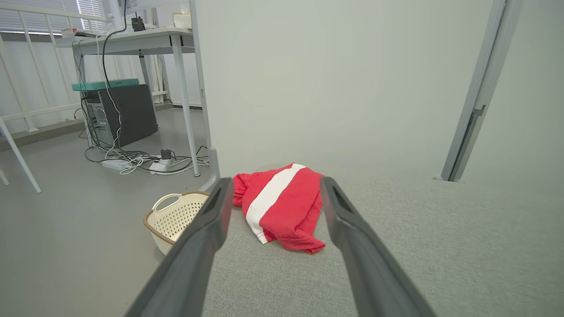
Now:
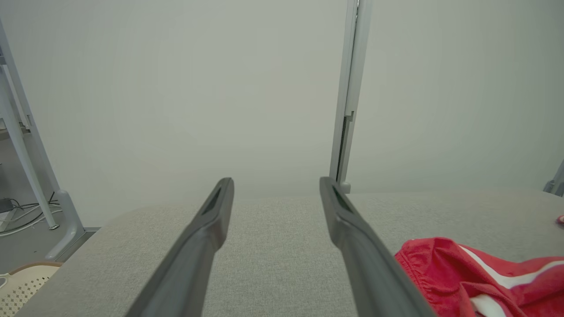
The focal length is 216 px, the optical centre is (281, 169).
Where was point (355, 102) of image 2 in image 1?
[488, 97]
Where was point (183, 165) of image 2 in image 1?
[302, 140]
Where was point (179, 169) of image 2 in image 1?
[298, 143]
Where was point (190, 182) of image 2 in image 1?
[305, 155]
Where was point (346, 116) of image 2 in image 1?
[475, 110]
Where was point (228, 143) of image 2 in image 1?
[344, 125]
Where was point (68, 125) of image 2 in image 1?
[228, 99]
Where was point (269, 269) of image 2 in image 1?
[394, 213]
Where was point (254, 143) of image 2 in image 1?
[369, 128]
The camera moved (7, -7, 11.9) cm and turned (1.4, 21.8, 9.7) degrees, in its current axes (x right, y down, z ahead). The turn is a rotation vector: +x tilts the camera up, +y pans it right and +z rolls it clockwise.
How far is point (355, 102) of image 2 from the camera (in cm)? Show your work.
Same point in image 1: (488, 97)
Lens distortion: too large to triangulate
Depth by eye ~ 70.6 cm
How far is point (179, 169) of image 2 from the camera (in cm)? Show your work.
Same point in image 1: (298, 143)
Lens distortion: small
Without the rotation = (298, 143) rotated by (-1.4, -21.8, -9.7) degrees = (210, 152)
Parallax in x = 210 - 179 = 31 px
Pixels from centre = 210 - 281 = -71 px
Depth = (focal length * move right - pixels from centre * move ahead) / parallax = (216 * 7 - (-71) * 11.9) / 31 = (1512 - (-844.9)) / 31 = 2356.9 / 31 = 76.0 cm
